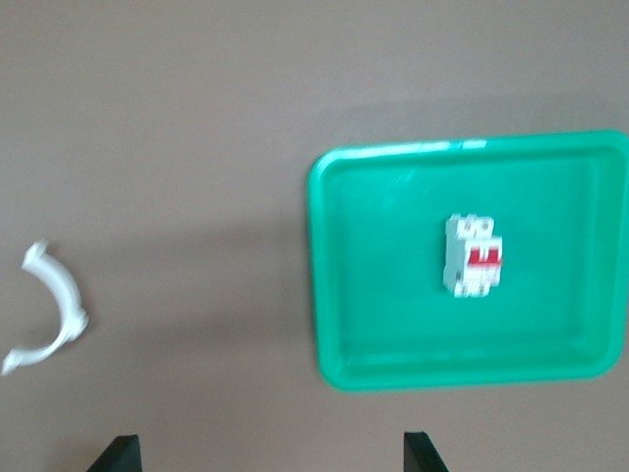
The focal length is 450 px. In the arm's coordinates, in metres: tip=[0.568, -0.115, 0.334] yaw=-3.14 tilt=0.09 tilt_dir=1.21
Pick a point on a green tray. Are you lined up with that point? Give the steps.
Green tray: pixel (367, 346)
Going straight down, the gripper lands at: (299, 269)
Offset right in the picture ≈ 0.078 m
Offset up in the picture ≈ -0.091 m
Picture right, in the arm's axes = (cos(yaw), sin(yaw)) = (cos(-3.14), sin(-3.14)) = (-1.000, -0.002)
Picture up, in the arm's axes = (-sin(yaw), cos(yaw)) = (0.002, -1.000)
Move = offset right × picture right + offset up × picture up = 0.078 × (-1.000, -0.002) + (-0.091) × (0.002, -1.000) = (-0.078, 0.091) m
New position = tip + move = (0.568, -0.115) + (-0.078, 0.091) = (0.490, -0.024) m
Distance to move = √((-0.078)² + 0.091²) = 0.120 m
Lined up (within 0.02 m)? 0.120 ≥ 0.02, so no
